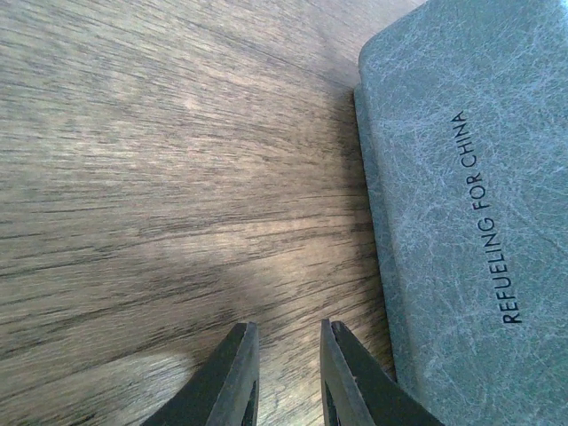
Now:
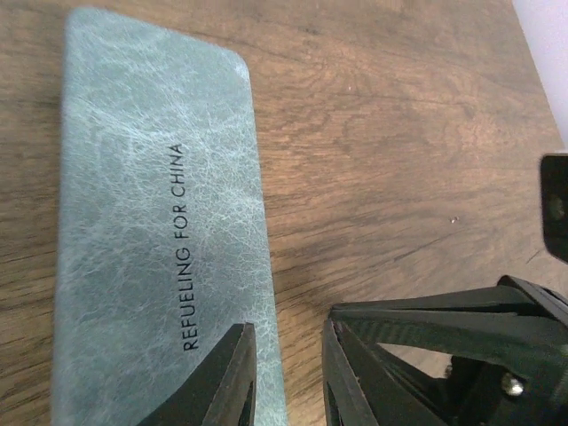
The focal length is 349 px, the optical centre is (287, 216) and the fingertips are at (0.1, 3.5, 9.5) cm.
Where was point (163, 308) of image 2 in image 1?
[473, 279]
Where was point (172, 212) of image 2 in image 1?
[466, 184]
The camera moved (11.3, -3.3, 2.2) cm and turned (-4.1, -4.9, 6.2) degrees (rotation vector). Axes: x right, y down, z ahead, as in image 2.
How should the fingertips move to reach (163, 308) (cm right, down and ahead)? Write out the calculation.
Same point in image 1: (473, 279)
Lens distortion: small
Corrected for the turn = (473, 279) rotated by (4.1, 4.9, -6.2) degrees = (516, 233)
Parallax in x = 516 - 163 = 353 px
Pixels from centre = 516 - 287 = 229 px
Depth = (focal length * move right - pixels from centre * move ahead) / parallax = (349 * 11.3 - 229 * 2.2) / 353 = (3943.7 - 503.8) / 353 = 3439.9 / 353 = 9.7 cm
Right of the camera = (x - centre x) * depth / focal length = (163 - 287) * 9.7 / 349 = -3.4 cm
Down from the camera = (y - centre y) * depth / focal length = (308 - 216) * 9.7 / 349 = 2.6 cm
Offset = (right, down, depth) - fingertips = (-3.4, 2.6, 9.7) - (0.1, 3.5, 9.5) = (-3.5, -0.9, 0.2) cm
Is that point where the fingertips would close? maybe
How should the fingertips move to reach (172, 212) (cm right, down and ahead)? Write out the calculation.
Same point in image 1: (466, 184)
Lens distortion: small
Corrected for the turn = (466, 184) rotated by (4.1, 4.9, -6.2) degrees = (502, 134)
Parallax in x = 502 - 172 = 330 px
Pixels from centre = 502 - 287 = 215 px
Depth = (focal length * move right - pixels from centre * move ahead) / parallax = (349 * 11.3 - 215 * 2.2) / 330 = (3943.7 - 473) / 330 = 3470.7 / 330 = 10.5 cm
Right of the camera = (x - centre x) * depth / focal length = (172 - 287) * 10.5 / 349 = -3.5 cm
Down from the camera = (y - centre y) * depth / focal length = (212 - 216) * 10.5 / 349 = -0.1 cm
Offset = (right, down, depth) - fingertips = (-3.5, -0.1, 10.5) - (0.1, 3.5, 9.5) = (-3.6, -3.6, 1.0) cm
Is that point where the fingertips would close? no
